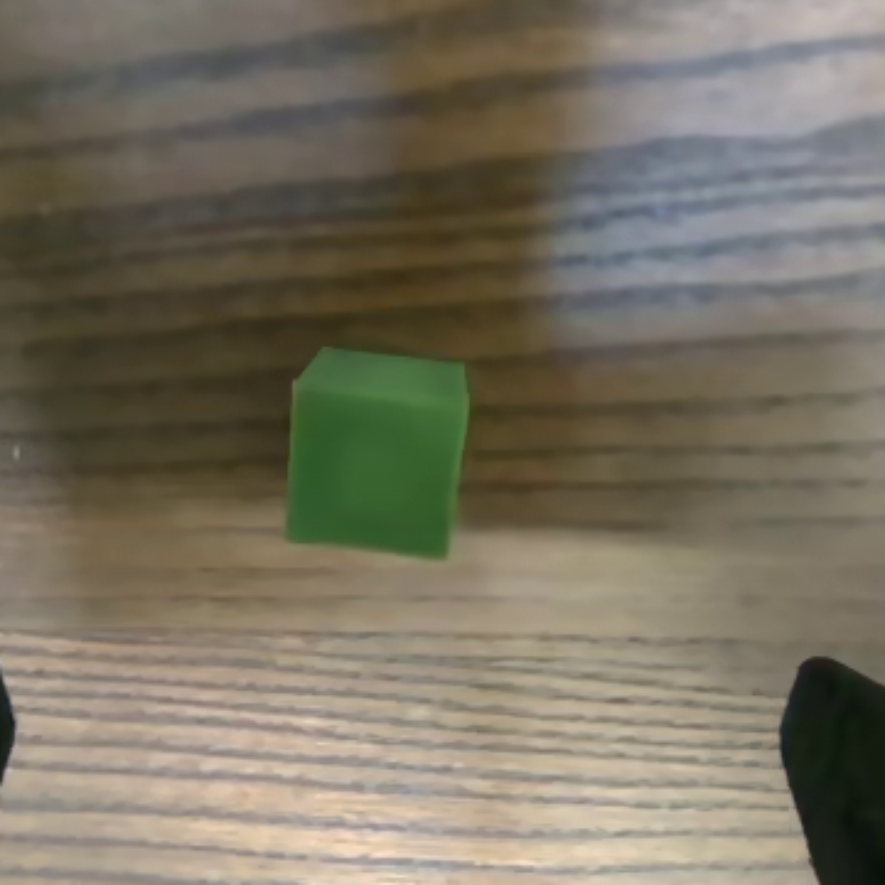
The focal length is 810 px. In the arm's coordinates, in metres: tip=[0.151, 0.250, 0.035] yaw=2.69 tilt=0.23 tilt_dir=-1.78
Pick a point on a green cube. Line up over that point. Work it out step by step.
Green cube: pixel (377, 453)
Spot straight below the gripper: (414, 531)
Gap right in the image ≈ -0.005 m
Gap up in the image ≈ 0.023 m
Image right, in the arm's axes = (cos(yaw), sin(yaw)) = (cos(2.69), sin(2.69)) = (-0.900, 0.436)
Image up, in the arm's axes = (-sin(yaw), cos(yaw)) = (-0.436, -0.900)
Move = gap right × image right + gap up × image up = -0.005 × (-0.900, 0.436) + 0.023 × (-0.436, -0.900) = (-0.006, -0.023) m
Goal = tip + move = (0.151, 0.250) + (-0.006, -0.023) = (0.145, 0.227) m
Distance to move = √((-0.006)² + (-0.023)²) = 0.024 m
Lined up to begin with (within 0.02 m)? 0.024 ≥ 0.02, so no
